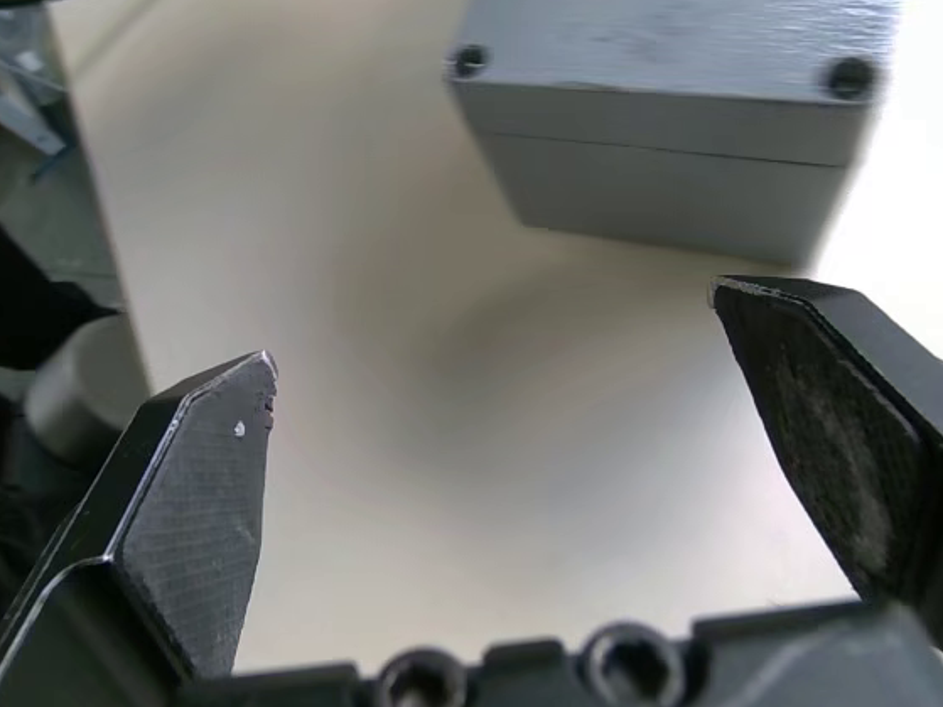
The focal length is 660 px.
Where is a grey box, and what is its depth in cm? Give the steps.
Location: (667, 68)
Edges: (464, 27), (878, 88)
Span in the image = √((878 − 464)² + (88 − 27)²) = 418 px
True span ≈ 6.9 cm
Distance = focal length × true span ÷ span in the image = 660 × 6.9 ÷ 418 = 10.9 cm
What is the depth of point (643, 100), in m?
0.107
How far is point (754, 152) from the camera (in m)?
0.110
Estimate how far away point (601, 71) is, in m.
0.109
